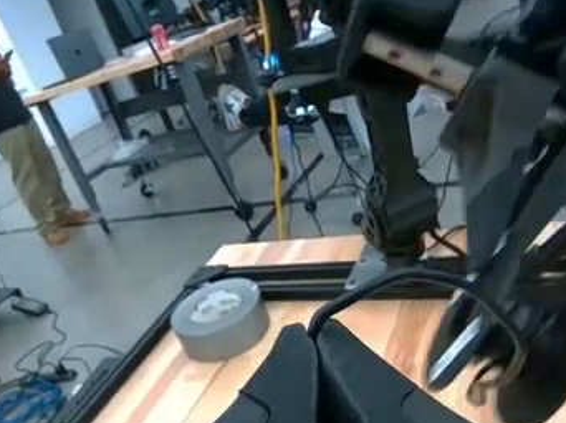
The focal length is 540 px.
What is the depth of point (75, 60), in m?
3.124
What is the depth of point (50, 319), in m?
2.754
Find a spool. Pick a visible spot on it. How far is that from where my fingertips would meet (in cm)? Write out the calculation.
Where the fingertips would meet: at (308, 353), depth ≈ 11.0 cm
Spool: at (219, 319), depth ≈ 74.4 cm
Ahead = object depth - fingertip depth = 74.4 - 11.0 = 63.4 cm
Right of the fingertips ≈ -6.5 cm
Down from the fingertips ≈ 6.5 cm
Total distance = √(ahead² + right² + down²) = √(63.4² + (-6.5)² + 6.5²) = 64.1 cm
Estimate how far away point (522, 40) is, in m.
0.213
